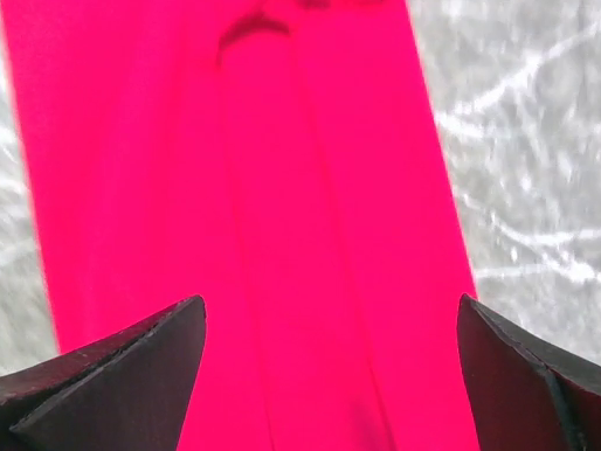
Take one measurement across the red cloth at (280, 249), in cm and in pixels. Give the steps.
Real size ≈ 25.4 cm
Endpoints: (48, 286), (456, 221)
Size in the image = √((456 - 48)² + (286 - 221)²) = 413 px
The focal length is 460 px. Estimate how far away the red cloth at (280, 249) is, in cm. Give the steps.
Depth = focal length · real size / size in the image = 460 · 25.4 / 413 = 28.3 cm
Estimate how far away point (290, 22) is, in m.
0.288
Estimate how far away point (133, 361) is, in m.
0.100
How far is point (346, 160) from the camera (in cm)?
29.5
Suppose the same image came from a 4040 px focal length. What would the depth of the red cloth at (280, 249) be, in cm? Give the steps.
Depth = focal length · real size / size in the image = 4040 · 25.4 / 413 = 248.5 cm
